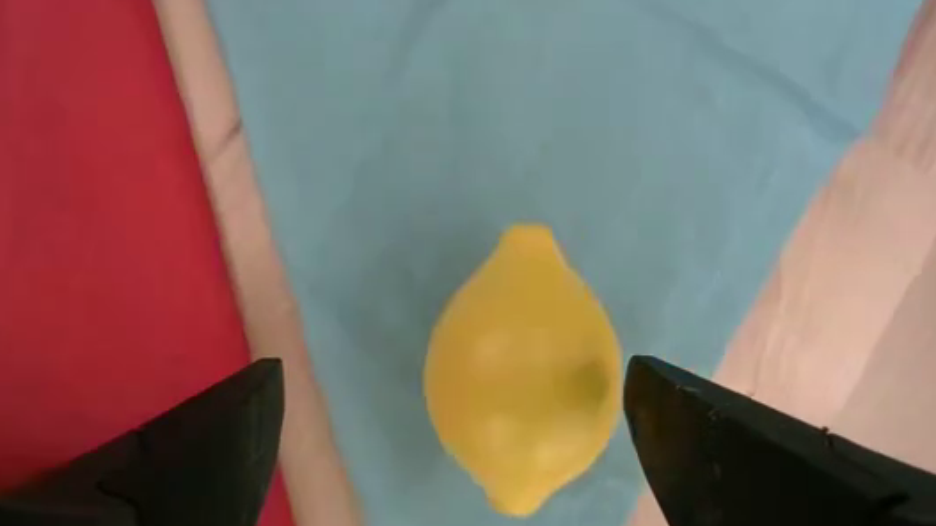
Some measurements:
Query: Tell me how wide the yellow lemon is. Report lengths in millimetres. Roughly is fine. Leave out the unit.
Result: 45
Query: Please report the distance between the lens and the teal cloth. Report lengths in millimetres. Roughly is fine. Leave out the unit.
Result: 143
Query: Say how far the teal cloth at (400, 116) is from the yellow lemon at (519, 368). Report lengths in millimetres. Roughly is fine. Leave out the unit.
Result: 69
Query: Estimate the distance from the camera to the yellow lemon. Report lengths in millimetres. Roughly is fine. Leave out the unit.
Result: 116
